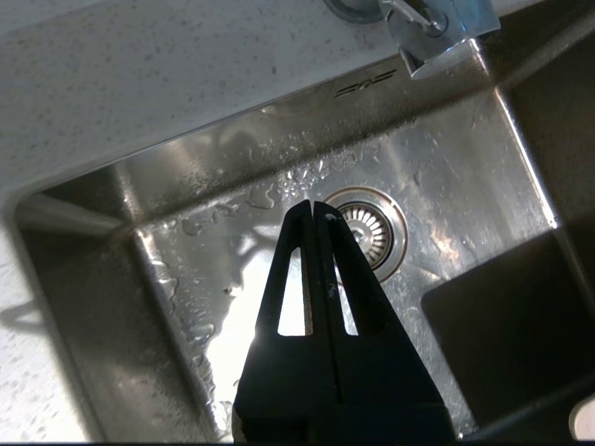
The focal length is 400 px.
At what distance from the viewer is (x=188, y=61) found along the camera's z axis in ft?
0.890

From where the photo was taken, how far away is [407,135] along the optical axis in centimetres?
46.3

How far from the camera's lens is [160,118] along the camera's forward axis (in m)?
0.268

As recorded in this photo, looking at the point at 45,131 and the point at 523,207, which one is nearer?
the point at 45,131

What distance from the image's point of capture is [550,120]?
425 mm

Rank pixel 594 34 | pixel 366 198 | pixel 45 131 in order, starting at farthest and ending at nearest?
pixel 366 198
pixel 594 34
pixel 45 131

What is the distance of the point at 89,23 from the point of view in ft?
0.848

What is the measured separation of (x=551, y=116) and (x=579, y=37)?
81 mm

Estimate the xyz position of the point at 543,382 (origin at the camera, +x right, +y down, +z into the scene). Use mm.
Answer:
(285, 186, 472)

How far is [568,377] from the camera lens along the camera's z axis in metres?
0.476

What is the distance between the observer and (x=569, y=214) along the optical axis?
0.450m

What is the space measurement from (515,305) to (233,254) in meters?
0.330

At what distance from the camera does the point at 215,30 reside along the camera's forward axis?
0.901 feet

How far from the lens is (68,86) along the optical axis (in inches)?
10.14

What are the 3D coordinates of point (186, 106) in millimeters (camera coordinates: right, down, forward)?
(-76, -79, 270)

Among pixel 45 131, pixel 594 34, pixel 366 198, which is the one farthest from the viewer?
pixel 366 198

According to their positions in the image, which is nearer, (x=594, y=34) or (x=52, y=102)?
(x=52, y=102)

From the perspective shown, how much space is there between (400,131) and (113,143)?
315mm

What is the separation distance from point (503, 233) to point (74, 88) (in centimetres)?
45.2

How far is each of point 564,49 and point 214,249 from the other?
0.390 m

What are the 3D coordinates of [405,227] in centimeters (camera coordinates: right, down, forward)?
(12.2, 0.5, 46.2)

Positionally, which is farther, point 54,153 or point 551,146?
point 551,146

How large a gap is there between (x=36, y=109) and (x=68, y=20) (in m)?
0.061
